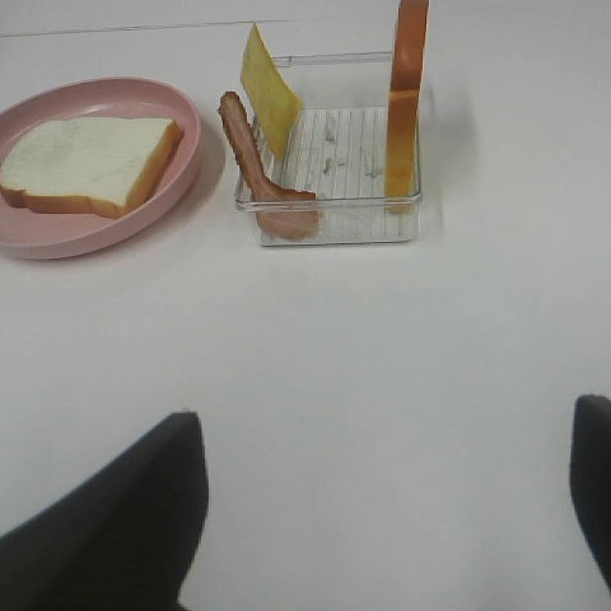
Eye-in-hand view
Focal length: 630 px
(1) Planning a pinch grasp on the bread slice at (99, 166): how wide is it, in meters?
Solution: 0.130 meters
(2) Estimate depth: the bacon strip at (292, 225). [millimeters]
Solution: 465 millimeters
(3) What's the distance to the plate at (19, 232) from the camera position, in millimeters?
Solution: 500 millimeters
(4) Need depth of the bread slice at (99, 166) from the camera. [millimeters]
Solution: 514 millimeters
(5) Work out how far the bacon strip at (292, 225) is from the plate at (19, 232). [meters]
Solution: 0.219 meters
